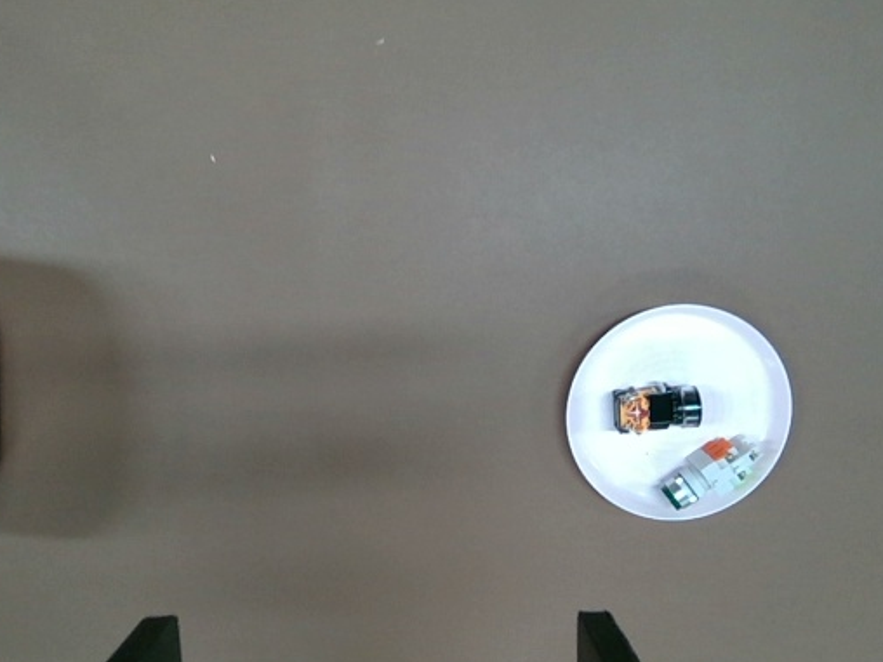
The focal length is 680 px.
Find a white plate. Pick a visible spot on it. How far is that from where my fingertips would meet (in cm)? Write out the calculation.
Where the fingertips would meet: pixel (378, 626), depth ≈ 16.4 cm
White plate: pixel (706, 348), depth ≈ 55.9 cm
Ahead = object depth - fingertip depth = 55.9 - 16.4 = 39.5 cm
Right of the fingertips ≈ 24.7 cm
Down from the fingertips ≈ -8.7 cm
Distance = √(ahead² + right² + down²) = √(39.5² + 24.7² + (-8.7)²) = 47.4 cm
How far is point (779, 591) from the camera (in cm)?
59.9
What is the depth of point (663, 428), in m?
0.55
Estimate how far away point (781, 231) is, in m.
0.54
